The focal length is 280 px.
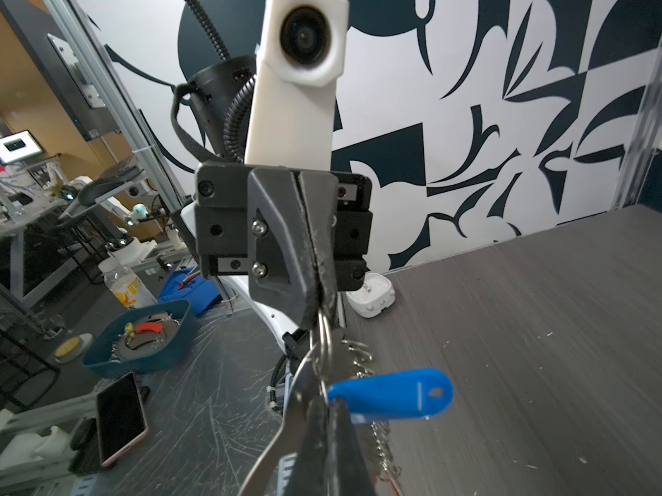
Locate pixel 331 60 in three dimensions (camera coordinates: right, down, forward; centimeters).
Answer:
(0.0, -7.6, 12.1)

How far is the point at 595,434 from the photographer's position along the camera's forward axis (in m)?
0.350

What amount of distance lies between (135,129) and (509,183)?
809 millimetres

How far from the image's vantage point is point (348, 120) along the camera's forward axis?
569 millimetres

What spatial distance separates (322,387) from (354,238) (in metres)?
0.094

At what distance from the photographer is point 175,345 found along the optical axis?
0.608 meters

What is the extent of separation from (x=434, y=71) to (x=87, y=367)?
0.925 m

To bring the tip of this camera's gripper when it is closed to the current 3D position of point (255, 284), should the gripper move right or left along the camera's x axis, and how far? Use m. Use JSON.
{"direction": "left", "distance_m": 0.036}

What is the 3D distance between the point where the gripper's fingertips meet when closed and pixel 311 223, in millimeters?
64

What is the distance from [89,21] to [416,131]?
609 millimetres

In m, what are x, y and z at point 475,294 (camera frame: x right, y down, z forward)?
(0.292, 0.089, 0.567)

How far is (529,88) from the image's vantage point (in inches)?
22.42

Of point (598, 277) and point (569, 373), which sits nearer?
point (569, 373)

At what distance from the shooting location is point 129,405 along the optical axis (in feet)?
1.748

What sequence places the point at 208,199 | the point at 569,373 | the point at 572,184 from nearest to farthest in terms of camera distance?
the point at 208,199 → the point at 569,373 → the point at 572,184

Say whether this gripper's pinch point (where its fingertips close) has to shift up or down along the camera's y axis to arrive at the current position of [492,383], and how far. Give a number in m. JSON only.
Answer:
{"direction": "down", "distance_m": 0.144}

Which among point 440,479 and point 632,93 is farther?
point 632,93

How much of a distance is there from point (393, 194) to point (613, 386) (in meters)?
0.472

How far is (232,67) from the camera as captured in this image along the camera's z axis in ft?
0.626

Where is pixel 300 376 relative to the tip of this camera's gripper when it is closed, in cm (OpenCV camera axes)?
(-0.9, -0.7, 0.8)

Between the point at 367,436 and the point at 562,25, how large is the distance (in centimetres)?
74.4

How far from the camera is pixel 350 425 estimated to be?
0.249 ft

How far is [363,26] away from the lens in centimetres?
49.4

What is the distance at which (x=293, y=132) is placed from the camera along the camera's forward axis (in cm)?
14.3

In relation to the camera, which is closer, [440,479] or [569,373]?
[440,479]

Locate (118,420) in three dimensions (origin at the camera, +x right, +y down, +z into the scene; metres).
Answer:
(-0.399, 0.303, 0.515)

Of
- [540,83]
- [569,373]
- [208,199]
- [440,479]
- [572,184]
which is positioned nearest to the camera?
[208,199]
